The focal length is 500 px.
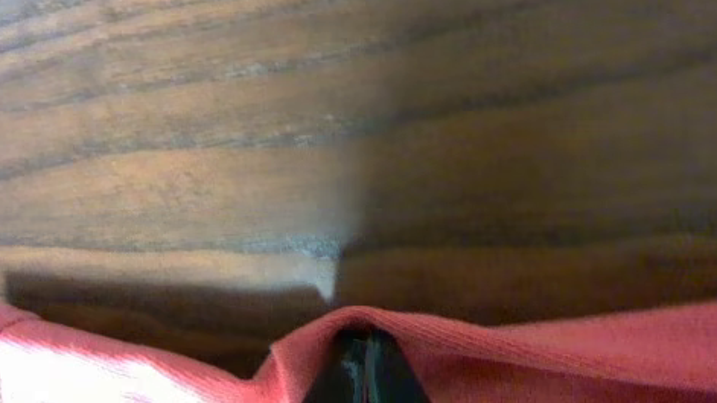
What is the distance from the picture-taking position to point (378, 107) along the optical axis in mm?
106

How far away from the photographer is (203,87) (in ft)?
0.378

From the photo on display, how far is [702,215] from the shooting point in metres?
0.093

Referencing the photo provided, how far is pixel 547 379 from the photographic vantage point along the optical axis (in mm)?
100

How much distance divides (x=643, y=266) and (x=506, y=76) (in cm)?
4.6

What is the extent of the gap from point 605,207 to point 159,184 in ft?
0.330

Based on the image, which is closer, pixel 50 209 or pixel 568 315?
pixel 568 315

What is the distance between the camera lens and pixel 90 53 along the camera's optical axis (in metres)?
0.122

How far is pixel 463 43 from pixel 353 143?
0.102 feet

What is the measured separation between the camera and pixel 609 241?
0.098 metres

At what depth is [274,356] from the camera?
0.114 meters

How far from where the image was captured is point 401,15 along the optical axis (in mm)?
103

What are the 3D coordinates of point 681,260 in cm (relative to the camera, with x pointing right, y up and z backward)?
(6.2, -1.1, -9.5)

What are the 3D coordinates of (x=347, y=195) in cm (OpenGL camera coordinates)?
(-0.2, 0.1, -11.0)

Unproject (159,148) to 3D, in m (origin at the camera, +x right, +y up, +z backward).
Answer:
(-0.048, 0.013, -0.120)

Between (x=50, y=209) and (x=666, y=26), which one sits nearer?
(x=666, y=26)

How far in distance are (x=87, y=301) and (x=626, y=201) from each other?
0.429 feet

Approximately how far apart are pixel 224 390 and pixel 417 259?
5.4 cm

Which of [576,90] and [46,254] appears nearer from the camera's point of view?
[576,90]

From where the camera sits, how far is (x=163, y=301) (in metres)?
0.124

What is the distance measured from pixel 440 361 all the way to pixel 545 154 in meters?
0.048
